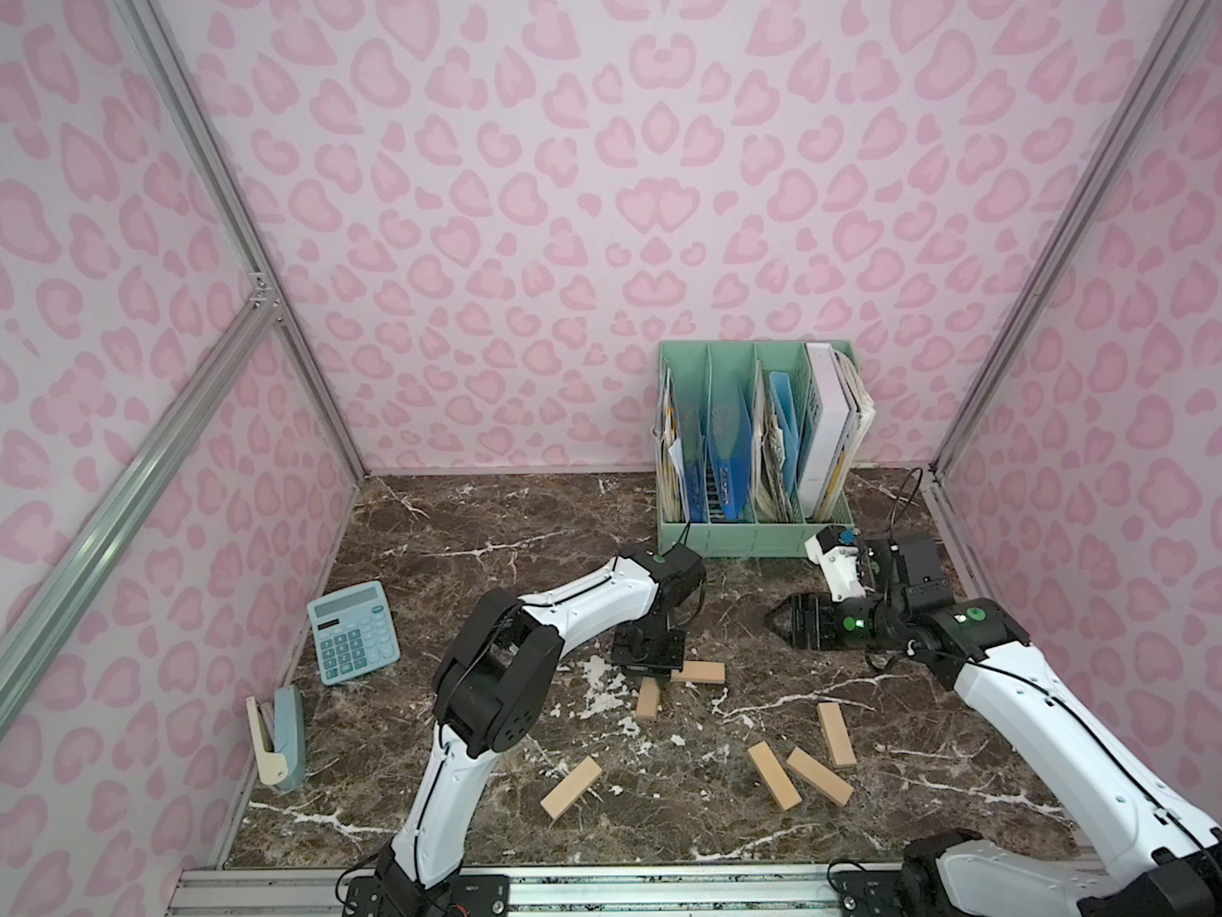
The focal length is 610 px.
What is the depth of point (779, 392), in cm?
98.6
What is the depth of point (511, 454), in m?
1.25
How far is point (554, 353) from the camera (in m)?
1.08
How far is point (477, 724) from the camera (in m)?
0.55
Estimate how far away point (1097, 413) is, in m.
0.88
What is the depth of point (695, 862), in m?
0.79
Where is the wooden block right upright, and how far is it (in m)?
(837, 734), 0.884 m
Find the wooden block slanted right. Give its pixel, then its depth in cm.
(806, 765), 85.2 cm
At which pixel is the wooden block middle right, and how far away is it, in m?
(769, 765), 0.853 m
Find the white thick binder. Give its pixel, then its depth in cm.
(824, 483), 106.3 cm
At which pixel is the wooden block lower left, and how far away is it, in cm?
(583, 773), 85.1 cm
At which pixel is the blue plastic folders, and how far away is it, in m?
(723, 479), 1.185 m
